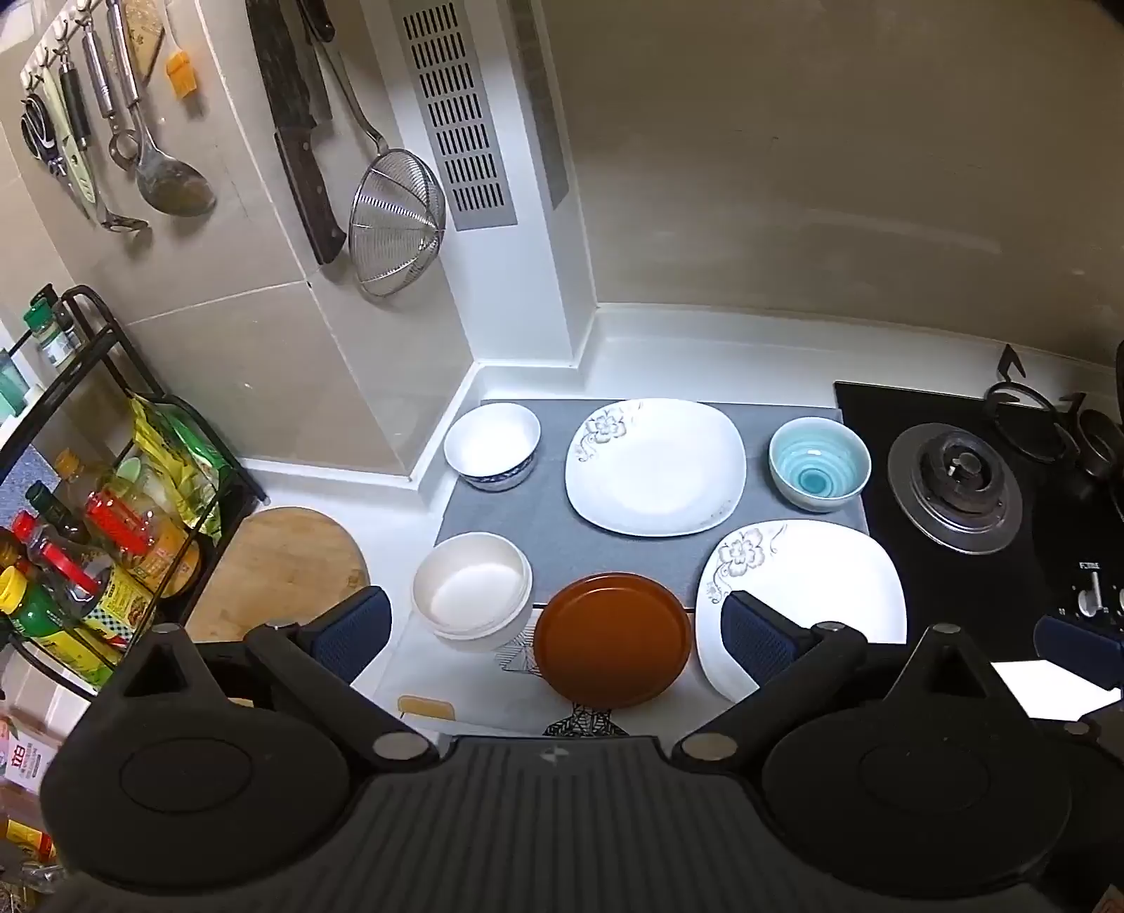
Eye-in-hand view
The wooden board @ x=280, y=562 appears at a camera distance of 61.8 centimetres.
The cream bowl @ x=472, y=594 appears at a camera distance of 53.7 centimetres.
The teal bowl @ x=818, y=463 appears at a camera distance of 56.9 centimetres.
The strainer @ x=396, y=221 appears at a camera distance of 45.5 centimetres.
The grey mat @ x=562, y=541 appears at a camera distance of 58.1 centimetres.
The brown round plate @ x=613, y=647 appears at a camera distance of 47.7 centimetres.
